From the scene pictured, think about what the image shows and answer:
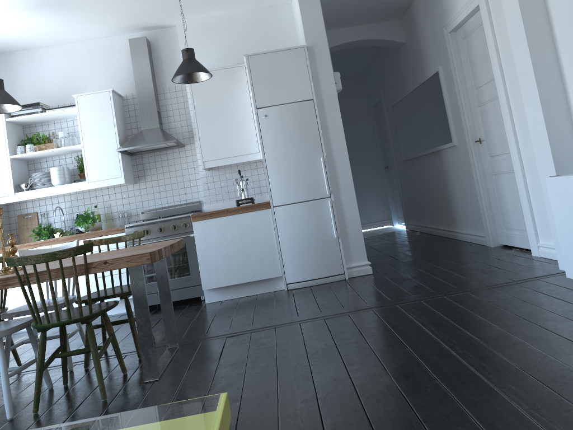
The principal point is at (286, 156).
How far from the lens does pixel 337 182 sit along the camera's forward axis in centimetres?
496

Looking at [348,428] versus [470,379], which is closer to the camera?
[348,428]

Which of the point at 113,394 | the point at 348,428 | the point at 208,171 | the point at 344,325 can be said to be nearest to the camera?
the point at 348,428

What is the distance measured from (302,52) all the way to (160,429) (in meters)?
5.65

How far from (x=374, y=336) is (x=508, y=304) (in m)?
0.89

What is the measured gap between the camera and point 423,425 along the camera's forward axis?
177cm

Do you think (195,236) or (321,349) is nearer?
(321,349)

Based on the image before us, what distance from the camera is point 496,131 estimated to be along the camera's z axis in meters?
4.84

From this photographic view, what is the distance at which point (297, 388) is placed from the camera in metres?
2.29

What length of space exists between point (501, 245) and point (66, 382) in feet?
13.9

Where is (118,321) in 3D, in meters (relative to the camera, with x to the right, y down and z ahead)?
(-1.18, 1.16, 3.46)

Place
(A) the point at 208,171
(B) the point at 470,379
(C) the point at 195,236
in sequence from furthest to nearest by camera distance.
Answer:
1. (A) the point at 208,171
2. (C) the point at 195,236
3. (B) the point at 470,379

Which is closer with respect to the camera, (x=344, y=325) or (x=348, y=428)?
(x=348, y=428)

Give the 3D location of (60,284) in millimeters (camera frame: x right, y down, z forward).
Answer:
(-2312, 1315, 5045)

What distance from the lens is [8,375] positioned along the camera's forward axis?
2621mm

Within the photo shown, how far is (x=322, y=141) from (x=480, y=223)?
2070 mm

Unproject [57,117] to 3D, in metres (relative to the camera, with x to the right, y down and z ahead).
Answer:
(-2.58, -0.44, 5.55)

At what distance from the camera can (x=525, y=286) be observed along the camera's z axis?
11.1 feet

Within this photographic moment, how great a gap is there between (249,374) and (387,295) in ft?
5.20

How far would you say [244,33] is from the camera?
5715mm

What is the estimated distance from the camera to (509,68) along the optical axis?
4.30 meters

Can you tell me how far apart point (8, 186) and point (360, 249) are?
12.3 feet

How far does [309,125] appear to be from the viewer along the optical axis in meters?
4.92
